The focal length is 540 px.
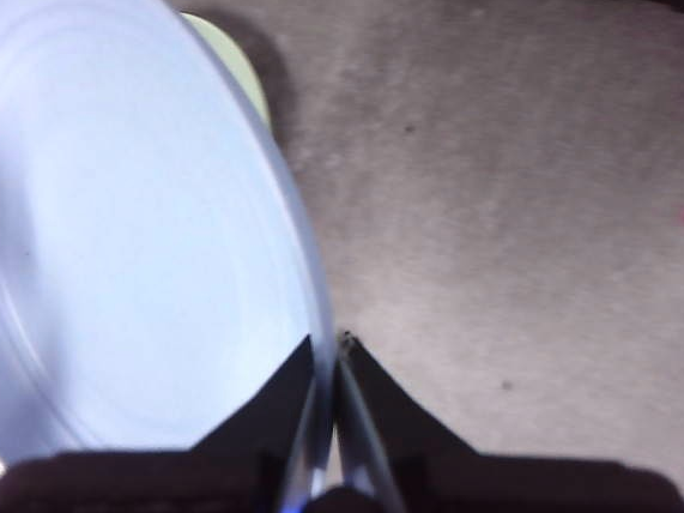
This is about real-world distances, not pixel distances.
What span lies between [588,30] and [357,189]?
161 millimetres

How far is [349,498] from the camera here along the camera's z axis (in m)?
0.073

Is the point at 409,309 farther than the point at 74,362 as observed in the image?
Yes

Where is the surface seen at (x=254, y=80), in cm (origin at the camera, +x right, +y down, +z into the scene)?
(-6.0, -12.1, 37.0)

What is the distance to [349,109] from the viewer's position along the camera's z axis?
358 mm

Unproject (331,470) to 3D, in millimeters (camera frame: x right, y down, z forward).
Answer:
(-5, 101, 258)

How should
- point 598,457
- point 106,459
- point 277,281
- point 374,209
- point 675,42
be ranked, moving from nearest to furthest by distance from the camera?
1. point 106,459
2. point 277,281
3. point 675,42
4. point 598,457
5. point 374,209

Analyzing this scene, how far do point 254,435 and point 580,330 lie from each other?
26.7 centimetres

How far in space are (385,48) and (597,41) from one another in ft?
0.404

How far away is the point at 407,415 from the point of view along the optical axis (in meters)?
0.093

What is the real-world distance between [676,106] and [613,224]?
67 millimetres

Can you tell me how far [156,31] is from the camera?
5.08 inches

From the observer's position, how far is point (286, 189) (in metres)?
0.107

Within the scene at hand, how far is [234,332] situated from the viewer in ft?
0.528

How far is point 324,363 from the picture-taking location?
4.51 inches

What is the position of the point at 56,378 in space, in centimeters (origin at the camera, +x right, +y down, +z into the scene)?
(-11.3, 4.8, 21.5)

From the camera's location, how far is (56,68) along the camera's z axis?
0.160 m

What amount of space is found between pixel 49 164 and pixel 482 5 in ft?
0.840

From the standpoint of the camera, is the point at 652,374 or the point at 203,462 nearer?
the point at 203,462

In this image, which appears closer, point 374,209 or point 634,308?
point 634,308

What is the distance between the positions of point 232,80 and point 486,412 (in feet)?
0.924

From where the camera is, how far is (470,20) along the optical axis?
0.322 m

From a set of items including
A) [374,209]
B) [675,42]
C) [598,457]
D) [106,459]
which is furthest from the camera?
[374,209]
